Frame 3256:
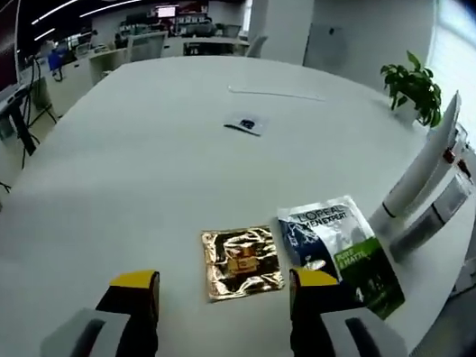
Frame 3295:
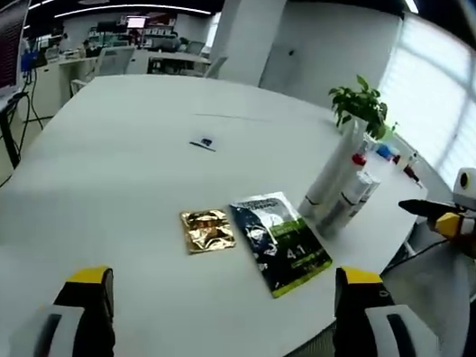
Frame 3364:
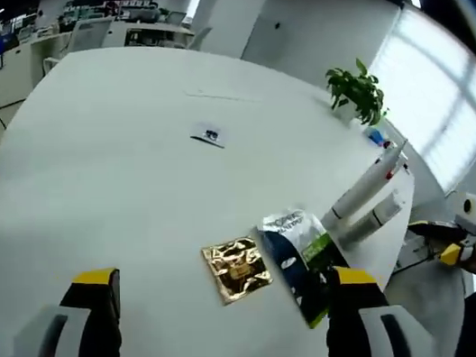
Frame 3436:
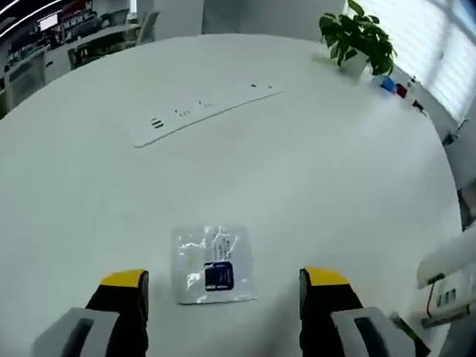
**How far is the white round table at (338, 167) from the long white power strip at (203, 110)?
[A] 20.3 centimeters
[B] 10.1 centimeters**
[A]

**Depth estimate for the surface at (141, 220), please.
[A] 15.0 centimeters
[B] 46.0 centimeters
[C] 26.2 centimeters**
[A]

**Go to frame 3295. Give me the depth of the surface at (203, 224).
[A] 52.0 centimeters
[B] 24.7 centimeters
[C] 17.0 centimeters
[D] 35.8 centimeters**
[B]

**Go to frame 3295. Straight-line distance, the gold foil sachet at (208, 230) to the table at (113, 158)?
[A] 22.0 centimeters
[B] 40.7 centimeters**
[A]

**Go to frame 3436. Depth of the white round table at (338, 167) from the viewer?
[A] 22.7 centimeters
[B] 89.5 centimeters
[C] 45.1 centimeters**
[A]

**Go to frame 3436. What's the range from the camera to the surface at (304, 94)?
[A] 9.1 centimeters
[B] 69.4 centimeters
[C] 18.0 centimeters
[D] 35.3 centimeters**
[D]

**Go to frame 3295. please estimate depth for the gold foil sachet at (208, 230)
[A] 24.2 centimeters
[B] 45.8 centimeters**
[A]

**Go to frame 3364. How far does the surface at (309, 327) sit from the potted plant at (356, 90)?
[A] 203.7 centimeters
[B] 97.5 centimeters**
[B]

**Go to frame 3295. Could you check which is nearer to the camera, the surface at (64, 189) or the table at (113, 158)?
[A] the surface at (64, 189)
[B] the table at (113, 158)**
[A]

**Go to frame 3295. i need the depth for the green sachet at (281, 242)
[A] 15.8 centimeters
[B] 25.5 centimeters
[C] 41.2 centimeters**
[B]

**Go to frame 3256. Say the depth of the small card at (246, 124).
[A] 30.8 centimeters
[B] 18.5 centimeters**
[A]

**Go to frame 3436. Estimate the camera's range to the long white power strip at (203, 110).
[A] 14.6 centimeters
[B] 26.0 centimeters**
[B]

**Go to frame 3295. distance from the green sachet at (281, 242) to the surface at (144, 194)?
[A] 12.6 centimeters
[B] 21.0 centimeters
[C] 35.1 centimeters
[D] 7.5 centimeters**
[B]

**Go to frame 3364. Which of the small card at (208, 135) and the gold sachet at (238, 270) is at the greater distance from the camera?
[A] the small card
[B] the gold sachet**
[A]

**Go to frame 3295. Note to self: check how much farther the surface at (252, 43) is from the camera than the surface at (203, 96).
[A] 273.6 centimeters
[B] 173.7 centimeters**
[B]

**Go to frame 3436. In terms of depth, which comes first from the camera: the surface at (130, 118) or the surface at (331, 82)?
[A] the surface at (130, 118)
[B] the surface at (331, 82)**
[A]

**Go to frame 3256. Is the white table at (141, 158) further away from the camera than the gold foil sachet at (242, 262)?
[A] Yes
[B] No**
[A]

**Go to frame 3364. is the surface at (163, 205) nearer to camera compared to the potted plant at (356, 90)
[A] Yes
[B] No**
[A]

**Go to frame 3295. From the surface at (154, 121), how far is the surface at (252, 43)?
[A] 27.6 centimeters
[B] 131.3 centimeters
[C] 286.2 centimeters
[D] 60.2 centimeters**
[C]

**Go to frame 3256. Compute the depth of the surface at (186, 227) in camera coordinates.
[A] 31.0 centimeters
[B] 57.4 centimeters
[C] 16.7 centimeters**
[C]

